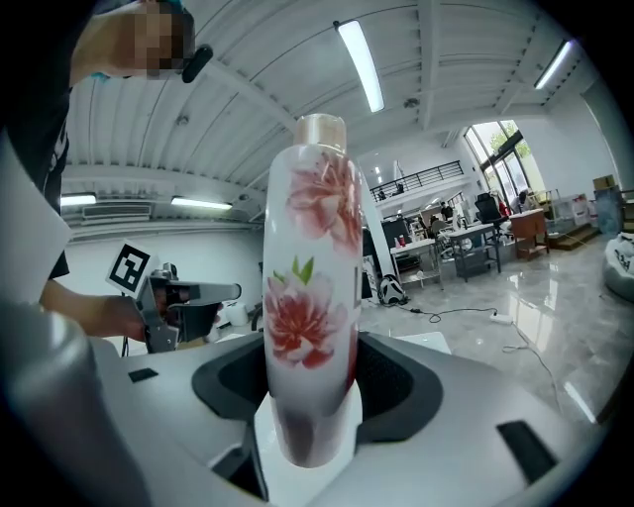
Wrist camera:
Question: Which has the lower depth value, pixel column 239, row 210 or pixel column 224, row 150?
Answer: pixel column 224, row 150

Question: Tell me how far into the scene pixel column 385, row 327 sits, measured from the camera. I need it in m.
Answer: 1.63 m

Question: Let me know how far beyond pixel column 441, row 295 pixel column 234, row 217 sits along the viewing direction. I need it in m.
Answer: 2.14 m

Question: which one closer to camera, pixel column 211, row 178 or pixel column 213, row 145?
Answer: pixel column 213, row 145

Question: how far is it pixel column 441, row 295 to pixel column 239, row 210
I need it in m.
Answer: 4.63 m

